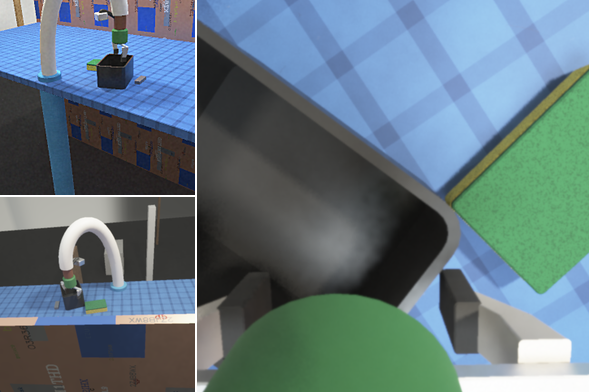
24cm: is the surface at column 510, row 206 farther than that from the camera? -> no
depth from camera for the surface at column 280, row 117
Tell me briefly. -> 20.2cm or so.
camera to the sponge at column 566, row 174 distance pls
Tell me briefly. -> Its depth is about 18.3cm.
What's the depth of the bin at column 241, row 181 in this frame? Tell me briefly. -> Depth: 20.7cm.
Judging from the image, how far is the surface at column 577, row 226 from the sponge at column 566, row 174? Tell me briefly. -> I get 2.6cm.
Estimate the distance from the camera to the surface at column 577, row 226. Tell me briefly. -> Roughly 18.7cm.
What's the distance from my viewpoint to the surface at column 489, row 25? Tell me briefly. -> It's roughly 20.1cm from the lens.
